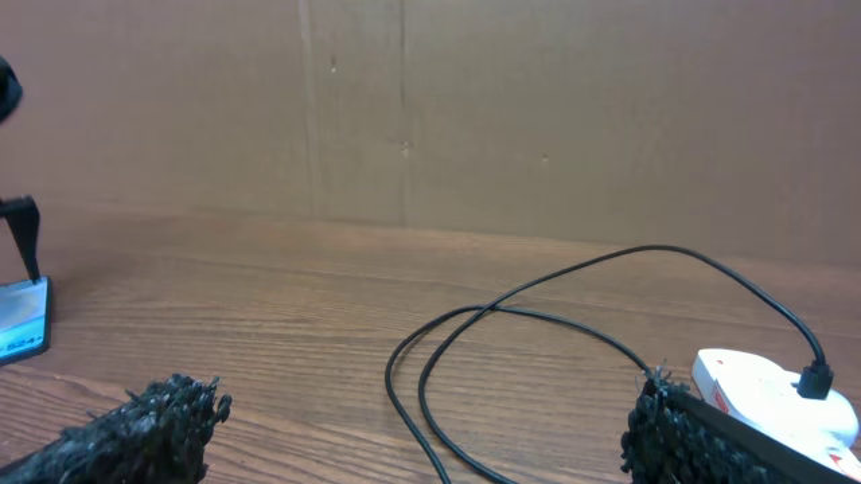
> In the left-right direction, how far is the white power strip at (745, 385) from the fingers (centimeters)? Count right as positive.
+21.2
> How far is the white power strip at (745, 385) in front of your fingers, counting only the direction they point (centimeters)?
15.1
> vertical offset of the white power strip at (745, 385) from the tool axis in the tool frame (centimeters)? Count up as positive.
-13.6
